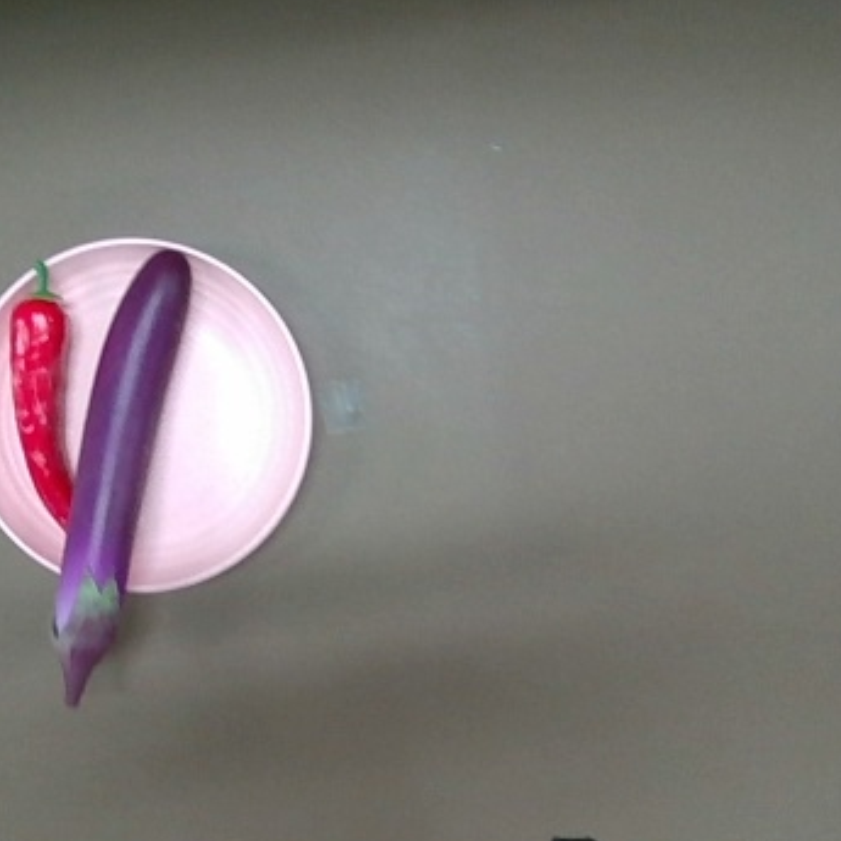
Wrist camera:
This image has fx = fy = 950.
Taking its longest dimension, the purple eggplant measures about 24.1 cm.
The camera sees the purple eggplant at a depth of 51.7 cm.
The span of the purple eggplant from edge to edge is 3.8 cm.
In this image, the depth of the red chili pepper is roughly 52.5 cm.
